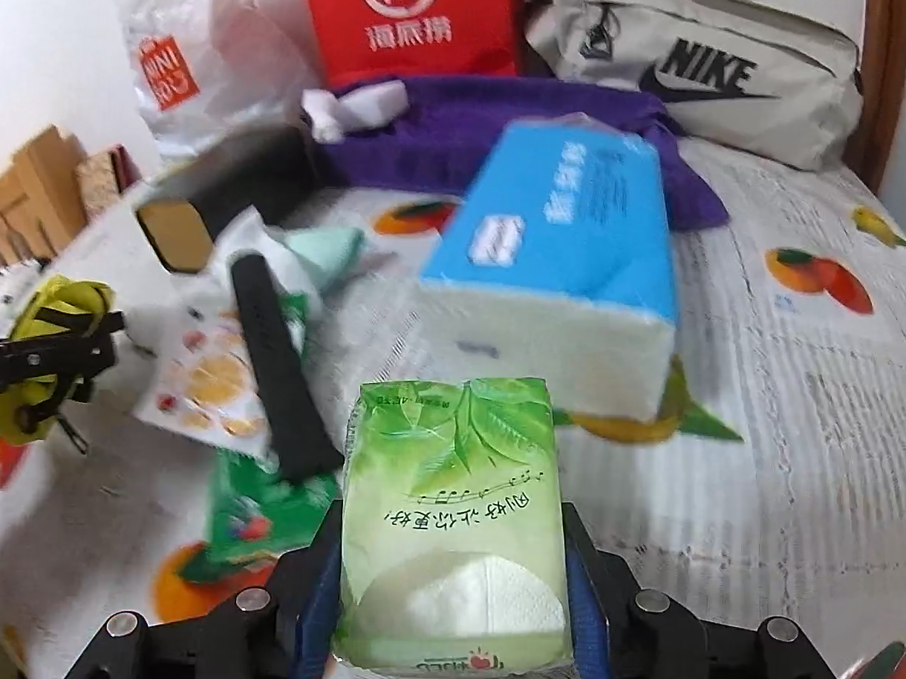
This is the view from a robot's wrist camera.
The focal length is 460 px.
Suppose the gripper picks items starting from the bottom of the frame and working up. Which of the green tissue pack at (454, 522) or the blue tissue pack at (562, 248) does it pick first? the green tissue pack
A rangefinder aimed at the blue tissue pack at (562, 248) accidentally measured the green tissue pack at (454, 522) instead. Is the resulting reading for the blue tissue pack at (562, 248) too low or too high? too low
